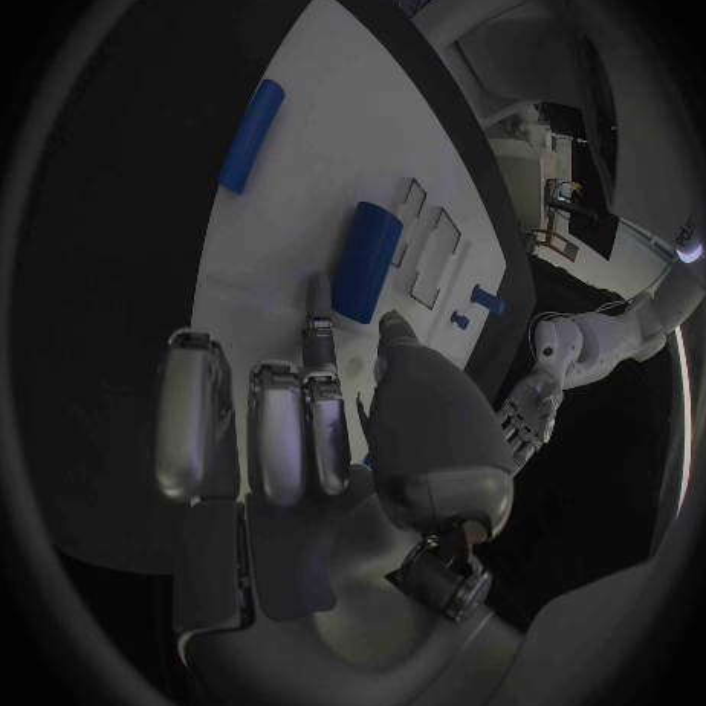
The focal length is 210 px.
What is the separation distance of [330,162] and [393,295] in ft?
0.33

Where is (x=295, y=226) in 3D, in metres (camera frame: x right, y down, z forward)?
(-0.035, -0.062, 0.114)

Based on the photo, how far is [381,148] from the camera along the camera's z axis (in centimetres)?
11.8

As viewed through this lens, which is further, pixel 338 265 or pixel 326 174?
pixel 338 265

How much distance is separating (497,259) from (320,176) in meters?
0.28

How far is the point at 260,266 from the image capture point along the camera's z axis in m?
0.11

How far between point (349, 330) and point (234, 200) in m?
0.11

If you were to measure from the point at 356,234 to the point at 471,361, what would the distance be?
307 millimetres

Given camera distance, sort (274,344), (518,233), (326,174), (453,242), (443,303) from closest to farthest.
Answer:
(326,174)
(274,344)
(453,242)
(443,303)
(518,233)

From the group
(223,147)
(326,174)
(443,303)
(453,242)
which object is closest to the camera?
(223,147)

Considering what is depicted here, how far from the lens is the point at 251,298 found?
0.380 feet

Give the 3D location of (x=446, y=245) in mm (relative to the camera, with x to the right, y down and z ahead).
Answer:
(85, -77, 164)

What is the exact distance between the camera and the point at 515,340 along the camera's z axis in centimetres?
48.9

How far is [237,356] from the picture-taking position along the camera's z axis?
0.400 ft

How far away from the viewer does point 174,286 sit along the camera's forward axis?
0.300 ft

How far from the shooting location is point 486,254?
0.23 metres

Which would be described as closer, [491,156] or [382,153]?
[382,153]

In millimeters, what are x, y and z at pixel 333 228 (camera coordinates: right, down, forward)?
(-12, -66, 126)

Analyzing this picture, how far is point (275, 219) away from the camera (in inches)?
4.17

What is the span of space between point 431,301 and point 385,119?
12.9 centimetres

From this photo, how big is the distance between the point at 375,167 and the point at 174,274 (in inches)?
5.60

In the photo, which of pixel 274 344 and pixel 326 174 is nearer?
pixel 326 174

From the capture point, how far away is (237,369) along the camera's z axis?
12.4cm
